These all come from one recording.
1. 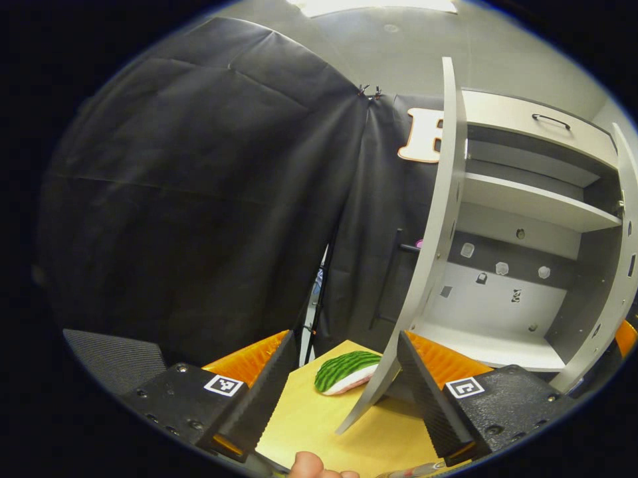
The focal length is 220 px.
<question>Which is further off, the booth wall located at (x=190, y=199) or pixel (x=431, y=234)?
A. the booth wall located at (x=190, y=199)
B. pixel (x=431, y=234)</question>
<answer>A.</answer>
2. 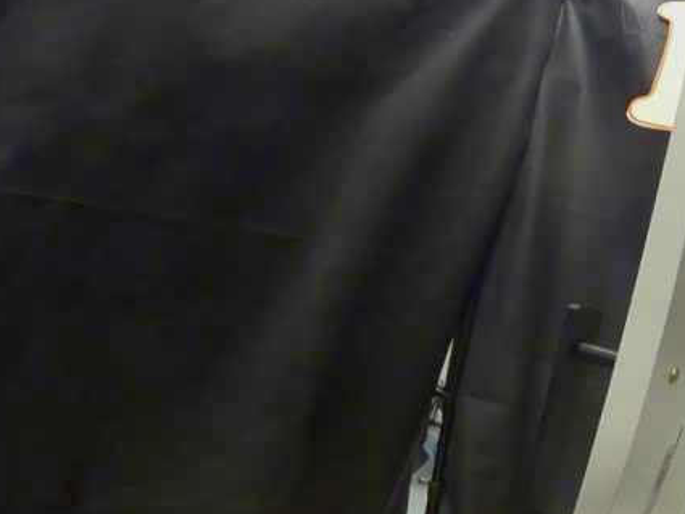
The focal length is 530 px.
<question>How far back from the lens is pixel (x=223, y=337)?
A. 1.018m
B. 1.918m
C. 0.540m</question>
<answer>C.</answer>
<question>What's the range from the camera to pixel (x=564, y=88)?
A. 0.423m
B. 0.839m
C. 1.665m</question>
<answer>B.</answer>
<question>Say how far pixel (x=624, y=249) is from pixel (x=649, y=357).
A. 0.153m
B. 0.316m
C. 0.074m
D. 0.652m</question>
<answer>D.</answer>
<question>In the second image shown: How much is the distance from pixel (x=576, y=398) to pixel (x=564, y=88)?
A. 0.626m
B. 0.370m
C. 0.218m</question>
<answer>A.</answer>
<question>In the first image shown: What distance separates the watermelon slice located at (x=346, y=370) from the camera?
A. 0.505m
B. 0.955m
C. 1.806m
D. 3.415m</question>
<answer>A.</answer>
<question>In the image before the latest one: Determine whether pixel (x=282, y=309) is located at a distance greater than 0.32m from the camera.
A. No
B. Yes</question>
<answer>B.</answer>
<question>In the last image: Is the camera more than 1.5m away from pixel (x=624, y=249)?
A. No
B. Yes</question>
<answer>A.</answer>
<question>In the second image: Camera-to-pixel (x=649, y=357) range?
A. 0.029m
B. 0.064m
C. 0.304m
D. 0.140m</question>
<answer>D.</answer>
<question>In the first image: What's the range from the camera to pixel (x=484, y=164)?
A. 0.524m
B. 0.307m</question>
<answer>A.</answer>
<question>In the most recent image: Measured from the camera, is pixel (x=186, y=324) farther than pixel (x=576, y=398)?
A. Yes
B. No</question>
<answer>B.</answer>
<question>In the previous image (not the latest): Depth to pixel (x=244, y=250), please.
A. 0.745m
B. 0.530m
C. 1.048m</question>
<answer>B.</answer>
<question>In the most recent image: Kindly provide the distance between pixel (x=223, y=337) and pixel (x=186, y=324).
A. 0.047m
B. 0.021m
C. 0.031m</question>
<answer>A.</answer>
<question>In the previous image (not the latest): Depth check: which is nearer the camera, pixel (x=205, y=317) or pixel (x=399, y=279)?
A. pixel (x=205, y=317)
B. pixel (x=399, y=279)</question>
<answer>A.</answer>
